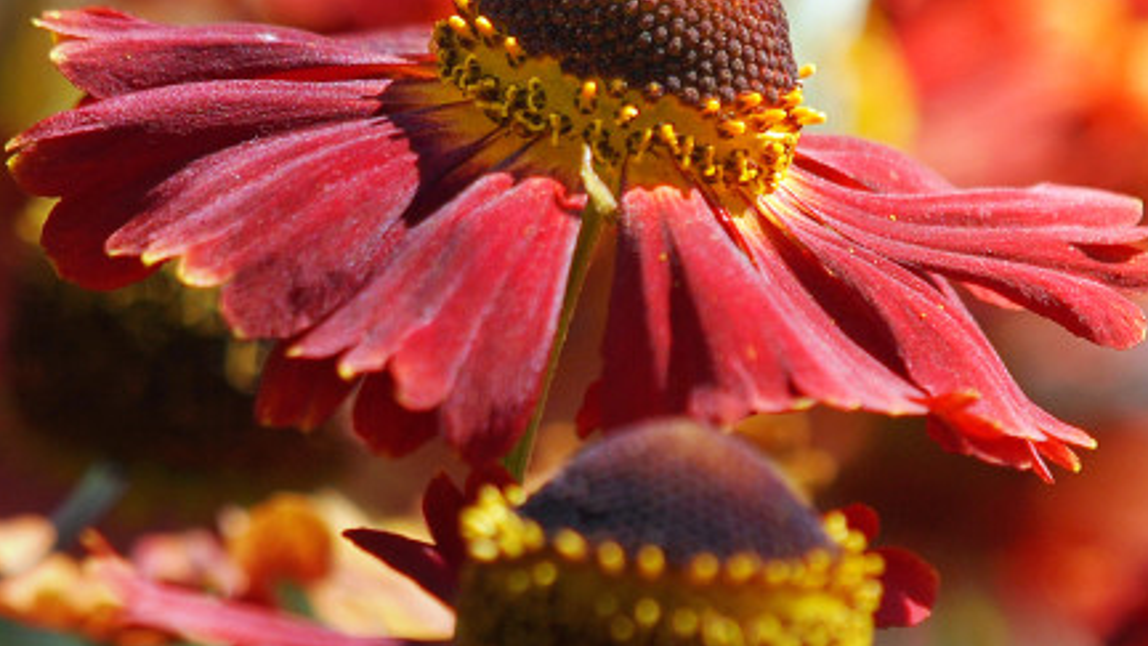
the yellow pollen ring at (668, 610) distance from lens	0.208m
